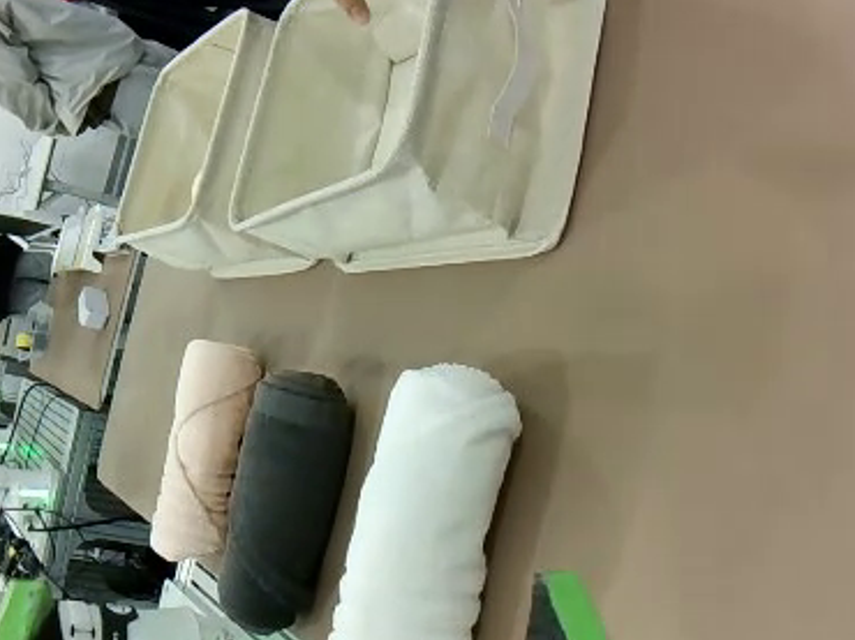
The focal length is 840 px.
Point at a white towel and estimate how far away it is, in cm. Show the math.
Location: (419, 534)
Endpoints: (353, 526), (484, 556)
Size in the image = sqrt((484 - 353)^2 + (556 - 526)^2) = 134 px
True size ≈ 8.0 cm
Depth = focal length * true size / size in the image = 840 * 8.0 / 134 = 50.1 cm
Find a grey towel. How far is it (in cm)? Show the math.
Location: (283, 495)
Endpoints: (259, 634), (311, 374)
Size in the image = sqrt((311 - 259)^2 + (634 - 374)^2) = 265 px
True size ≈ 21.1 cm
Depth = focal length * true size / size in the image = 840 * 21.1 / 265 = 66.9 cm
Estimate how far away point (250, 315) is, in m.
0.90
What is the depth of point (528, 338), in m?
0.52
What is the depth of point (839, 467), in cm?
32.2
